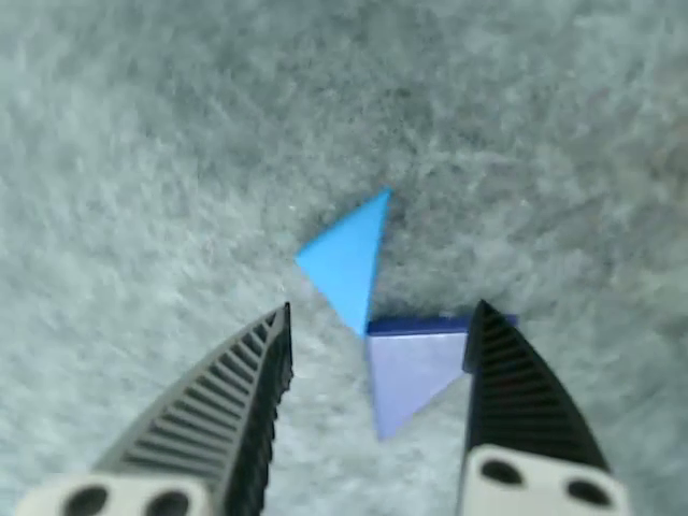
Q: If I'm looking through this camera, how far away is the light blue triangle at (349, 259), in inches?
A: 5.5
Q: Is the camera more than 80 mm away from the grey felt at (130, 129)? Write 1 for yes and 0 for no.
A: 1
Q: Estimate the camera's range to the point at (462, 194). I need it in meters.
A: 0.142
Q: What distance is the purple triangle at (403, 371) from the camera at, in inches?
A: 6.3
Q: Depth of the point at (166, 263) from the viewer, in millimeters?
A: 154
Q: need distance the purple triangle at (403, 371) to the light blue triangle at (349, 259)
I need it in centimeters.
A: 4.6
